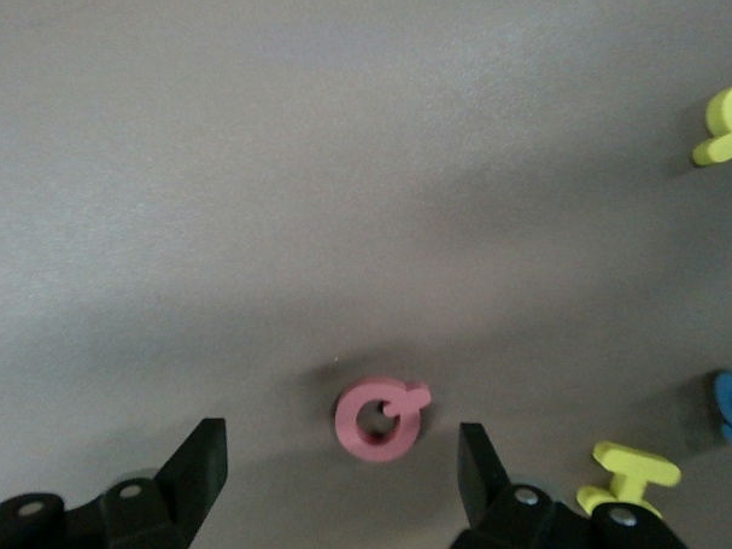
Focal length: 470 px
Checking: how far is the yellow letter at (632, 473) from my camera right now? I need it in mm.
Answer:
180mm.
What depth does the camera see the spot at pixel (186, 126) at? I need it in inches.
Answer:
6.8in.
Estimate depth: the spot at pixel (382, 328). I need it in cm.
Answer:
18.1cm.
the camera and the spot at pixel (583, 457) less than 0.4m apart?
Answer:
Yes.
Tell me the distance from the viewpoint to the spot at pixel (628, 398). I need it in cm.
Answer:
18.4cm.
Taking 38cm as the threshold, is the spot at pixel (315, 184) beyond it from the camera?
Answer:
No.
